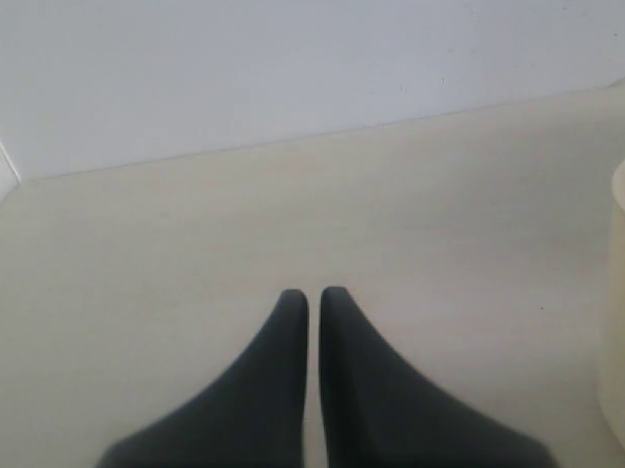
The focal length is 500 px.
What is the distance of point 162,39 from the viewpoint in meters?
0.605

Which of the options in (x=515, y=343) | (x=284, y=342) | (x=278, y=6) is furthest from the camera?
(x=278, y=6)

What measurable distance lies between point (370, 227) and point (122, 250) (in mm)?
258

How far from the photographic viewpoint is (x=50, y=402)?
14.76 inches

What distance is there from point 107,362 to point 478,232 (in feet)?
1.060

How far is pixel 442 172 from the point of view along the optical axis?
0.544 m

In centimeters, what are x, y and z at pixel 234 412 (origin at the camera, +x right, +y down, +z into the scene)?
(-1.0, 2.3, 6.6)

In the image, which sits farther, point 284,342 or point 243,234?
point 243,234

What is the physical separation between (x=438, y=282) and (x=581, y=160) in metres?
0.237

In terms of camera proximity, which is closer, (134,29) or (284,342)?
(284,342)

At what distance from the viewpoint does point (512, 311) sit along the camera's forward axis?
363 mm

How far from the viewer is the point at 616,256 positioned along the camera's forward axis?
234 mm

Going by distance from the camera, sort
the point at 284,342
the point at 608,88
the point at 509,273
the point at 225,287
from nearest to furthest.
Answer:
the point at 284,342
the point at 509,273
the point at 225,287
the point at 608,88

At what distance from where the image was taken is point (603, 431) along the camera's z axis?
281mm

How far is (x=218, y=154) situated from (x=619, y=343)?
0.551m

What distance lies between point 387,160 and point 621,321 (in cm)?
38.0

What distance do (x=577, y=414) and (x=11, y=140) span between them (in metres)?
0.730

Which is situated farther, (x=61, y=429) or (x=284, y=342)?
(x=61, y=429)

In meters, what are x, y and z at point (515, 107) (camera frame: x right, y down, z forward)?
(0.263, -0.165, 0.651)

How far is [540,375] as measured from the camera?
1.041 ft

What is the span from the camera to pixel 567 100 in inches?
25.26

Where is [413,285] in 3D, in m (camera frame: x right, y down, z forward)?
(0.080, 0.040, 0.402)

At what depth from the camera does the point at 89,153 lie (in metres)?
0.704
